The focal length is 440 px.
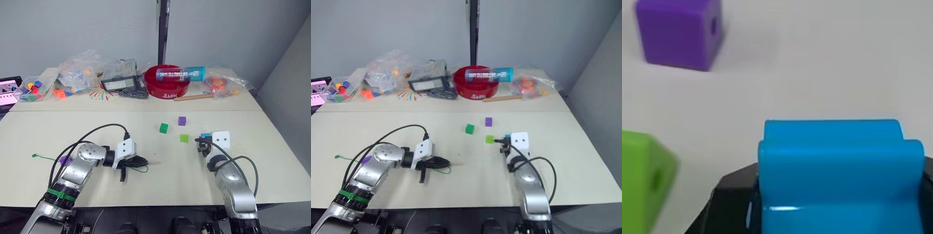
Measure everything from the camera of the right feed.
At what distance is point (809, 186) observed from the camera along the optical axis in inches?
3.06

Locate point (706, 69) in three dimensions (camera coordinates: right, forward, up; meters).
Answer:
(-0.031, 0.194, 0.021)

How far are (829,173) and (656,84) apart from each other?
12.6 centimetres

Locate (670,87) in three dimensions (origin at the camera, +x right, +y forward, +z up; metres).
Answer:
(-0.045, 0.184, 0.012)

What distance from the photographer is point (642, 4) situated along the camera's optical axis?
0.182m

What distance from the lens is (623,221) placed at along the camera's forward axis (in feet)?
0.417

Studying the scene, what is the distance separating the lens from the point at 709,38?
197 millimetres

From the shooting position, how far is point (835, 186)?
0.077 metres

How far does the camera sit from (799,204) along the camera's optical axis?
0.080 metres

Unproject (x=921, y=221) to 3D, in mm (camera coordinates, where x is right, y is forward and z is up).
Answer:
(27, 79, -19)

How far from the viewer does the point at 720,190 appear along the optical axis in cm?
7.5

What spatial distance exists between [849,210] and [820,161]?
0.039 feet

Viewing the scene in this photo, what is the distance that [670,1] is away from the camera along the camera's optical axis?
18.6 centimetres

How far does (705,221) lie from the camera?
0.226ft

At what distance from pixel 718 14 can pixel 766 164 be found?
0.144 meters
